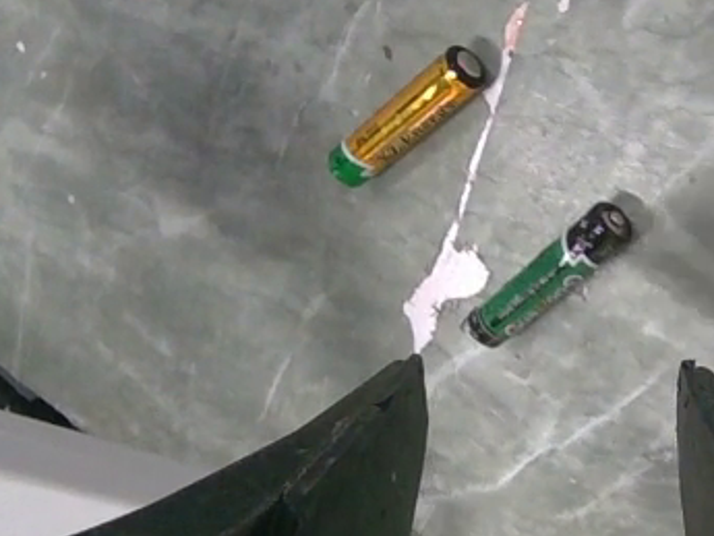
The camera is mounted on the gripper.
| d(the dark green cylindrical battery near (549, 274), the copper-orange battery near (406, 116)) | 4.5 centimetres |
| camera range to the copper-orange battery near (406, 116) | 19.2 centimetres |
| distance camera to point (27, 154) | 29.9 centimetres |
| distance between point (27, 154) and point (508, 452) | 17.5 centimetres |
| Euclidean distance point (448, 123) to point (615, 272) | 4.9 centimetres |
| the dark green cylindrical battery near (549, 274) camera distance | 17.9 centimetres |
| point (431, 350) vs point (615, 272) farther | point (431, 350) |
